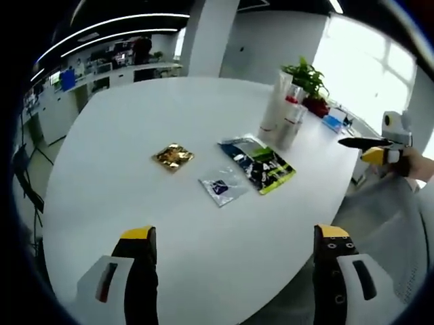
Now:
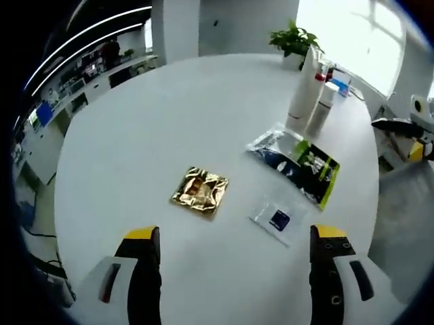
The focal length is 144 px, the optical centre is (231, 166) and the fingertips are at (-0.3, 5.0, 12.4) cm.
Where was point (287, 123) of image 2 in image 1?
[259, 135]
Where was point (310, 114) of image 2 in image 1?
[277, 127]
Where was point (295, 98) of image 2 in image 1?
[265, 113]
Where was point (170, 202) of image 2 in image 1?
[150, 158]
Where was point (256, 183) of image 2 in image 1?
[214, 162]
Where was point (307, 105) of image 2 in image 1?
[275, 120]
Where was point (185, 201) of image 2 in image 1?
[160, 159]
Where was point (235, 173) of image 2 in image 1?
[202, 153]
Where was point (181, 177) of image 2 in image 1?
[164, 146]
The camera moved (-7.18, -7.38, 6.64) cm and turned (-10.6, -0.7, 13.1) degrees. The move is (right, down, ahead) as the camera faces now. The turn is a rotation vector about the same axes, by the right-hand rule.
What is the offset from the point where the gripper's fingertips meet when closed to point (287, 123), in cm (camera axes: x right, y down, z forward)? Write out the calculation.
In image 1: (259, 135)
Lens distortion: too large to triangulate
Estimated depth ≈ 27.9 cm
Right of the camera ≈ 12.1 cm
Down from the camera ≈ -9.2 cm
Offset = (right, down, depth) - fingertips = (12.1, -9.2, 27.9) - (-0.3, 5.0, 12.4) = (12.4, -14.2, 15.5) cm
Between the fingers? no
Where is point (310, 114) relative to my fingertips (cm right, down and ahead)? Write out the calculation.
In image 1: (277, 127)
Lens distortion: too large to triangulate
Estimated depth ≈ 25.3 cm
Right of the camera ≈ 16.8 cm
Down from the camera ≈ -11.1 cm
Offset = (right, down, depth) - fingertips = (16.8, -11.1, 25.3) - (-0.3, 5.0, 12.4) = (17.1, -16.1, 12.9) cm
Between the fingers? no
